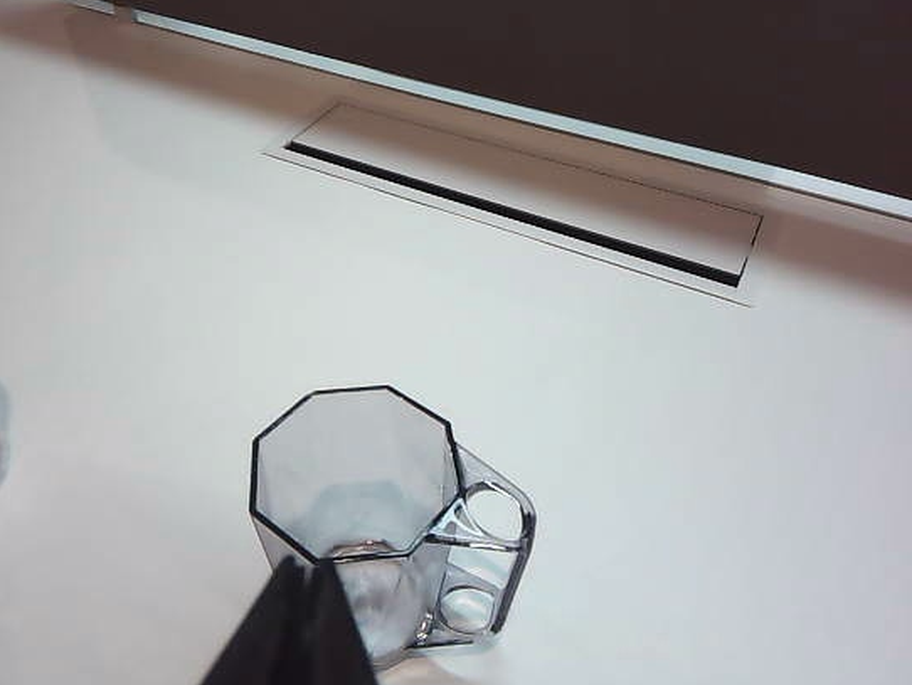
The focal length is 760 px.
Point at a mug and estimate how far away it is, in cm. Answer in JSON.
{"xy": [364, 482], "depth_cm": 34.5}
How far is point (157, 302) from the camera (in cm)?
50.8
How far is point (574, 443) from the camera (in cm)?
41.8
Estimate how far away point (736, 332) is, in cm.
48.3
